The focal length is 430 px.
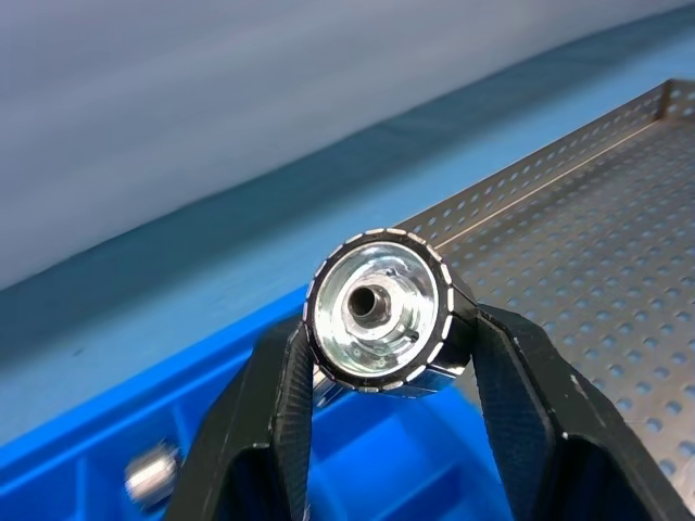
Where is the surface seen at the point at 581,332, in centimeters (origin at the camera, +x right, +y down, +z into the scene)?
(15.1, 4.4, 27.3)

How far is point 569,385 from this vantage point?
6.9 centimetres

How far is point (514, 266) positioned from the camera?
33.8cm

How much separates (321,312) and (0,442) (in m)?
0.354

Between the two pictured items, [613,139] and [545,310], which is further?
[613,139]

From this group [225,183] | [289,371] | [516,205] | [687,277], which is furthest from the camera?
[225,183]

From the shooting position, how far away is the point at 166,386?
0.798 feet

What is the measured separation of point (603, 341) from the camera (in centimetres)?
26.4

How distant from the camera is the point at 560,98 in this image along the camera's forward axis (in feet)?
1.900

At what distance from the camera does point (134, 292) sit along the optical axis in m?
0.438

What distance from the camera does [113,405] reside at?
235 millimetres

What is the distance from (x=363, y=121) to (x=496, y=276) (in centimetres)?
40.2

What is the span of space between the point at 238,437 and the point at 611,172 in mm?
450

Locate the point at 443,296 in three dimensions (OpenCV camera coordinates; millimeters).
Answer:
(21, 7, 94)

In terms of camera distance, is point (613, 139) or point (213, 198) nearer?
point (613, 139)

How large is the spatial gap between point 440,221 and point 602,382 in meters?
0.177

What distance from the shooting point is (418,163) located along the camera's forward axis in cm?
51.8
